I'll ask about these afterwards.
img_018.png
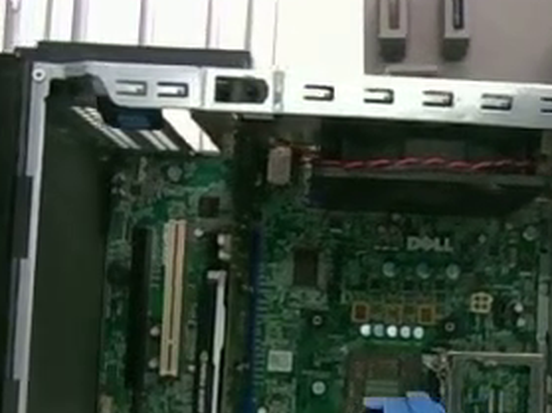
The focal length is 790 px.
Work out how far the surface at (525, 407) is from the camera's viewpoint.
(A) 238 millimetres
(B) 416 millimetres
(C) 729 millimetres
B

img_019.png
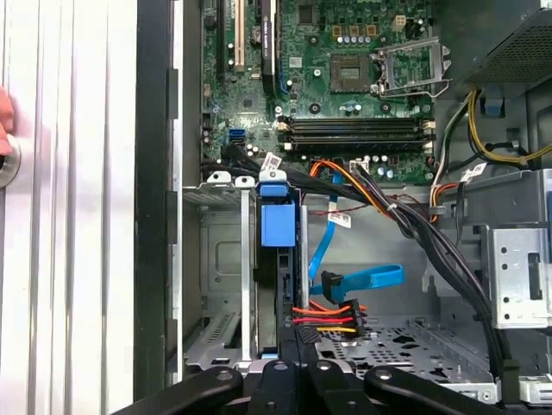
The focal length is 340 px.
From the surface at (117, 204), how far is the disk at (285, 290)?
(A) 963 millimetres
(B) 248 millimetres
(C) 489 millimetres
B

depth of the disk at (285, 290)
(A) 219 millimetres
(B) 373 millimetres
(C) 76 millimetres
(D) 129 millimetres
A

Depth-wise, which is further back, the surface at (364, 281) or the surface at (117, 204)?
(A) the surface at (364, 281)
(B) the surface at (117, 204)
B

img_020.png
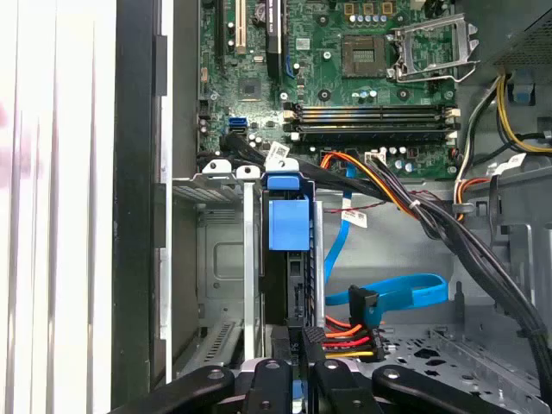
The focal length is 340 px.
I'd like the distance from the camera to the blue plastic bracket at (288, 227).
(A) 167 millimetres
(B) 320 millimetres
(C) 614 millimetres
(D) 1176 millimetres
A

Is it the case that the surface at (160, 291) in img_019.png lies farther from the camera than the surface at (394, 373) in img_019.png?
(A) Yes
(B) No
A

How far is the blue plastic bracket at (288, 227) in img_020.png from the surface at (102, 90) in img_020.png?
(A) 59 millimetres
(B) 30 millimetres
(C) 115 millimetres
C

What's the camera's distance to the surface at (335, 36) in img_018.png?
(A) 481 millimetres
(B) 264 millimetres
A

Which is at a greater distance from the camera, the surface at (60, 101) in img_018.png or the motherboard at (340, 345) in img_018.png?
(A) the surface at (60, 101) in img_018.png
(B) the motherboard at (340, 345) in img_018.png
B

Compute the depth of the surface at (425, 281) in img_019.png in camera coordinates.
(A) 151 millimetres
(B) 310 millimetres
B

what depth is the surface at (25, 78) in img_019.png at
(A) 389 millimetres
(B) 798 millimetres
A

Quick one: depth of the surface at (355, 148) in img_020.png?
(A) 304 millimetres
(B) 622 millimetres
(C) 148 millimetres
A

